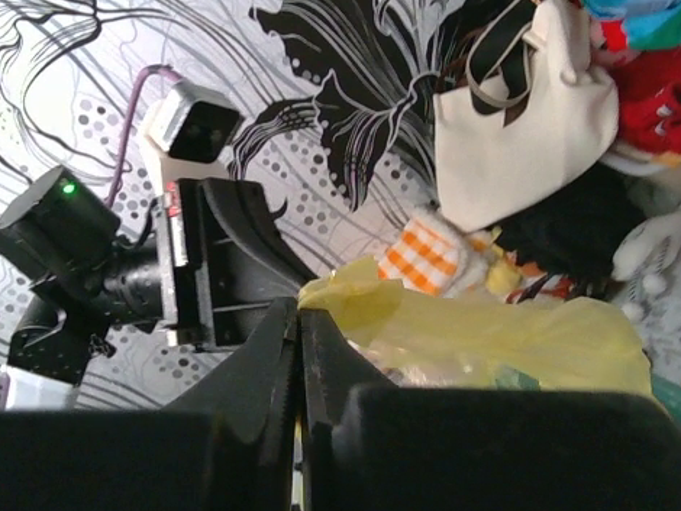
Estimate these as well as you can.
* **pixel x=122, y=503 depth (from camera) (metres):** 0.031
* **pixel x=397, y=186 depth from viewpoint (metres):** 0.899
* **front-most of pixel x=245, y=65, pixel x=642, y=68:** pixel x=642, y=68
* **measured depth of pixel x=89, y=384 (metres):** 0.832
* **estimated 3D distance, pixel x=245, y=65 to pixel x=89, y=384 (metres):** 0.527
